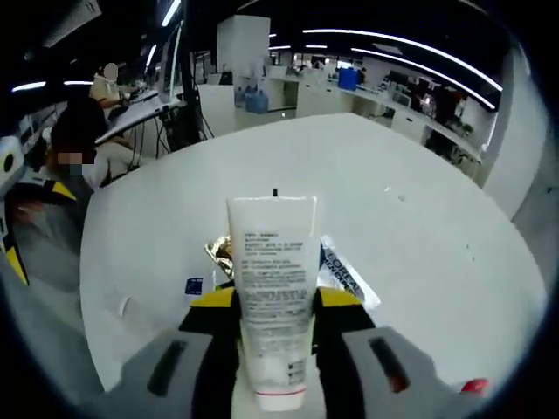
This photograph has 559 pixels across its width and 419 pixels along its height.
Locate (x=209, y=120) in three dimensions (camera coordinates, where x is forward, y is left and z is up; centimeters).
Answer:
(171.1, 73.9, 94.3)

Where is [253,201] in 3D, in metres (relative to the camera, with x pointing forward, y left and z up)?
(0.080, 0.011, 0.003)

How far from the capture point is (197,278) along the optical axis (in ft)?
0.631

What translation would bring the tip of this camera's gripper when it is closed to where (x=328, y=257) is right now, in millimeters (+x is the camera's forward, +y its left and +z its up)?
(90, -52, -7)

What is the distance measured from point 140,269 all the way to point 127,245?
0.058 m

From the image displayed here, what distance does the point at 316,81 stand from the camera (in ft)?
7.611

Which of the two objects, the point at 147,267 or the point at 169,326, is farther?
the point at 147,267

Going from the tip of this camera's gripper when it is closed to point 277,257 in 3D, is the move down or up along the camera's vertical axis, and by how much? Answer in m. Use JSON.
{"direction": "up", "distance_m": 0.032}

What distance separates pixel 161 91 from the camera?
0.448 metres

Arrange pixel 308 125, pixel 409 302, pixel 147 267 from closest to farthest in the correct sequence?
pixel 409 302 → pixel 147 267 → pixel 308 125

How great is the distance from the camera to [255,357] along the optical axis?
0.087m

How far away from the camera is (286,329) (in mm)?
91

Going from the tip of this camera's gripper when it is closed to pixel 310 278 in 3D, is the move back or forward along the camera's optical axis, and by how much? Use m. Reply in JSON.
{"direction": "back", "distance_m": 0.038}

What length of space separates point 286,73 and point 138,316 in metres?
3.948

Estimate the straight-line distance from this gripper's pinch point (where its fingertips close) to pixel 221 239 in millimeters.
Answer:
140

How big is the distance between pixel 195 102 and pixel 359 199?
60.6 cm

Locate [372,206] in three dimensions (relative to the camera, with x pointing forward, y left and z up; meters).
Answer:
(0.296, -0.168, 0.004)

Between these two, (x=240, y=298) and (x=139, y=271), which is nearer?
(x=240, y=298)

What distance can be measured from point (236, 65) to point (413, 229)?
459.3cm

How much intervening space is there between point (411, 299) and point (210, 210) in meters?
0.323

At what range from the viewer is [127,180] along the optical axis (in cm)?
34.2

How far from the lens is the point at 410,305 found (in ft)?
0.534

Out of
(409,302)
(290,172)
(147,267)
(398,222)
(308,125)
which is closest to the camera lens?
(409,302)

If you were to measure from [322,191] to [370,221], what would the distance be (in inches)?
3.96

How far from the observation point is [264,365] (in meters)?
0.086

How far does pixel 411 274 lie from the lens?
19.6 cm
